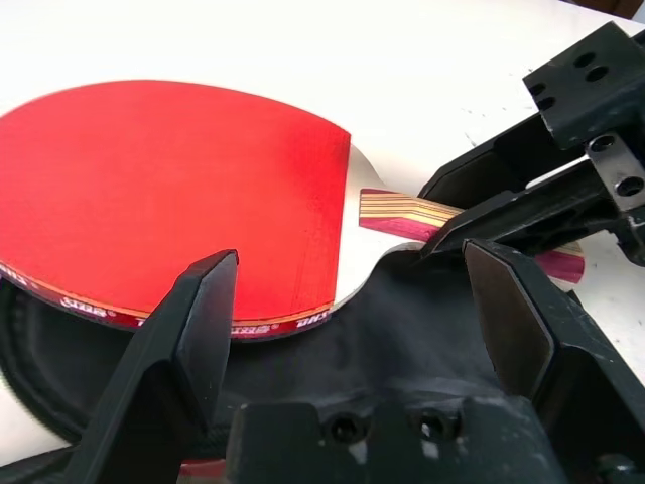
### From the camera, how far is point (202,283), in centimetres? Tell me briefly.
About 9.8 centimeters from the camera.

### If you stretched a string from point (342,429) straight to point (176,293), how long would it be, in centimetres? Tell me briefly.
About 5.2 centimeters, straight-line.

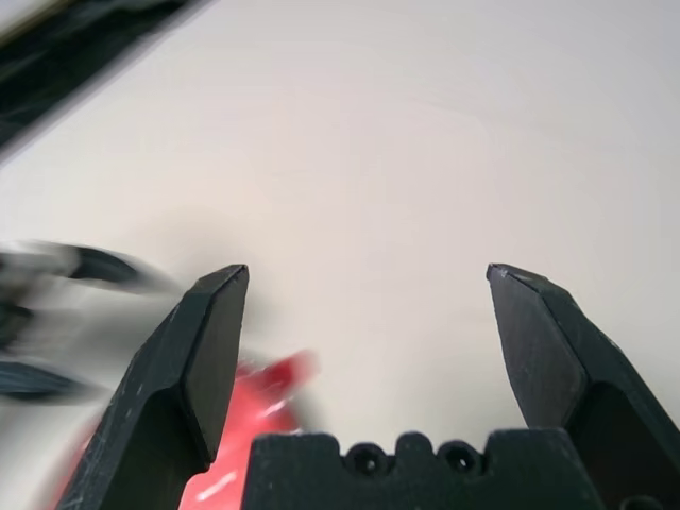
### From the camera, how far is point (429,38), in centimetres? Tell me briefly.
About 51.5 centimeters from the camera.

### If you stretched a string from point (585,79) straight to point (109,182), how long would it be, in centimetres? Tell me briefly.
About 54.0 centimeters, straight-line.

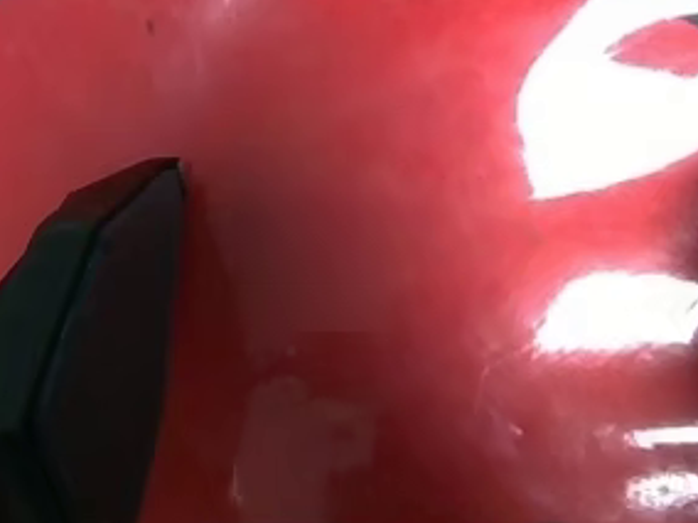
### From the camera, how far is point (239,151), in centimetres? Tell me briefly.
About 12.3 centimeters from the camera.

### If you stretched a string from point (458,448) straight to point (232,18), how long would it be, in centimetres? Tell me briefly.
About 6.0 centimeters, straight-line.

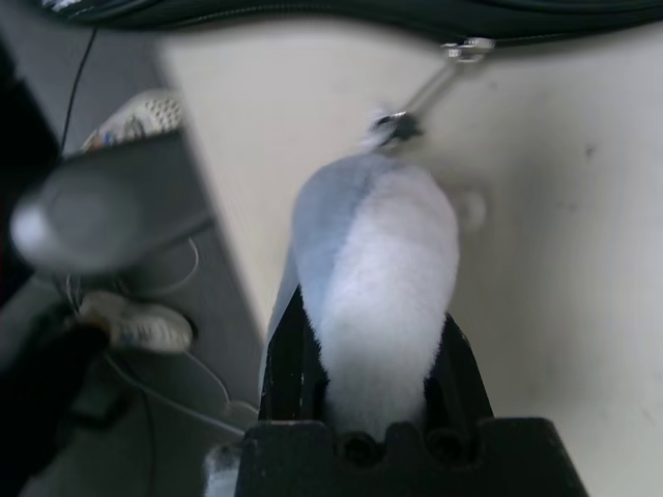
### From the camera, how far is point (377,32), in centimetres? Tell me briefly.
About 11.1 centimeters from the camera.

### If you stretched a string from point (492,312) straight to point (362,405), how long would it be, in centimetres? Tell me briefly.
About 7.4 centimeters, straight-line.

